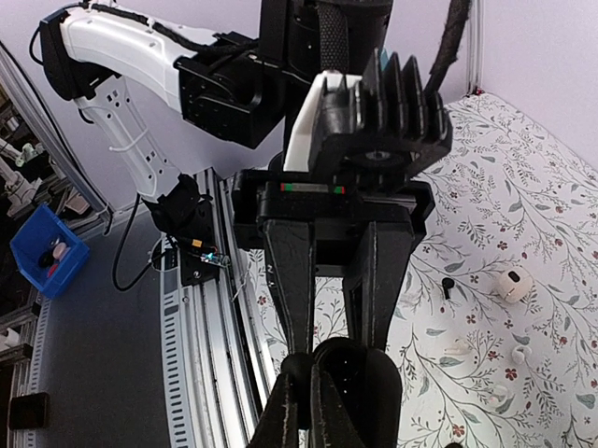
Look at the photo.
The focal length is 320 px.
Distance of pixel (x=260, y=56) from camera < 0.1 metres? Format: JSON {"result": false}
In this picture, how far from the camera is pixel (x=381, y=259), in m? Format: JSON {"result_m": 0.133}
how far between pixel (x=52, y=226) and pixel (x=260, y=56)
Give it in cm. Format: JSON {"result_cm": 80.4}
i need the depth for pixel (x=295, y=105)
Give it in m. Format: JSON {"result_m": 0.209}
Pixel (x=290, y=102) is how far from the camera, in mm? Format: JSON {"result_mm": 214}
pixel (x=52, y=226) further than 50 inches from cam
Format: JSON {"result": false}
